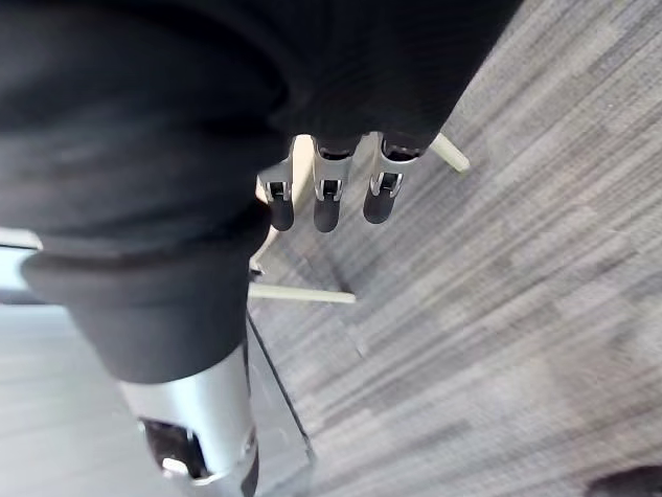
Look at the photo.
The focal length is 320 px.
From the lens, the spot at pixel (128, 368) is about 6 cm away.
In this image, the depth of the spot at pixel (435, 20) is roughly 5 cm.
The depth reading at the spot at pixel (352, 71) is 5 cm.
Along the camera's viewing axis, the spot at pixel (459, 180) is 66 cm out.
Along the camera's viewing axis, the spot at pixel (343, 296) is 79 cm out.
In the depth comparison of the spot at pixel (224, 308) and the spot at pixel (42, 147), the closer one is the spot at pixel (42, 147).
